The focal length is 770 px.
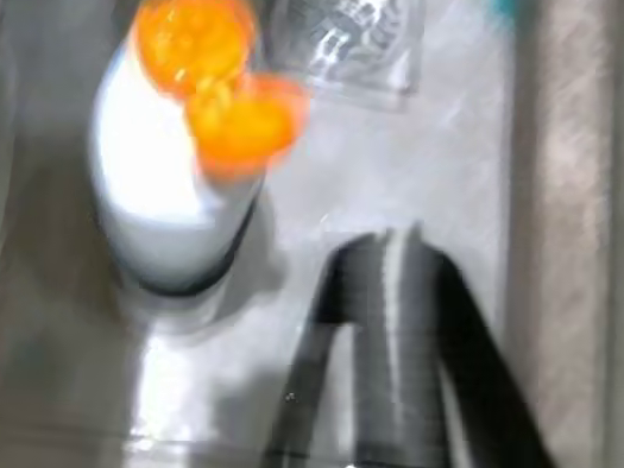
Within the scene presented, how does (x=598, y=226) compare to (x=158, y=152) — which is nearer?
(x=158, y=152)

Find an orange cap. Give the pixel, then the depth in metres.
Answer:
(243, 127), 0.209 metres

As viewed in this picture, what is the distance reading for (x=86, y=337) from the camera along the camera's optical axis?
18.01 inches

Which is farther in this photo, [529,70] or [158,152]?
[529,70]

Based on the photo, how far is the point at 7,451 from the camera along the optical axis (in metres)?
0.430

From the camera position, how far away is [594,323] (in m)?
0.464

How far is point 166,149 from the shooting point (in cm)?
23.1

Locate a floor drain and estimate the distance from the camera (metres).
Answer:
(352, 13), 0.554 metres

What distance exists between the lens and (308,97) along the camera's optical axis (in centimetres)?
53.0

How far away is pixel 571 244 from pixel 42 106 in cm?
34.4

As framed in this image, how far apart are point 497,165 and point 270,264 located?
177 mm

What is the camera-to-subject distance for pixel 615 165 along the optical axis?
54.4cm

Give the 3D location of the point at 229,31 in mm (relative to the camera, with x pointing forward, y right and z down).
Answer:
(223, -23, -57)

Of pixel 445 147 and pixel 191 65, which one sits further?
pixel 445 147

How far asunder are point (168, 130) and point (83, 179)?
0.275 metres

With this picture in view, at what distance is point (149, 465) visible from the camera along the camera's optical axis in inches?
17.30

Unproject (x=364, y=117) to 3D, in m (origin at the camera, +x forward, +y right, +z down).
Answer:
(0.534, 0.036, -0.079)

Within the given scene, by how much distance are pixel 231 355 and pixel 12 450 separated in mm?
138

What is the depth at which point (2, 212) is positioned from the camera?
467mm
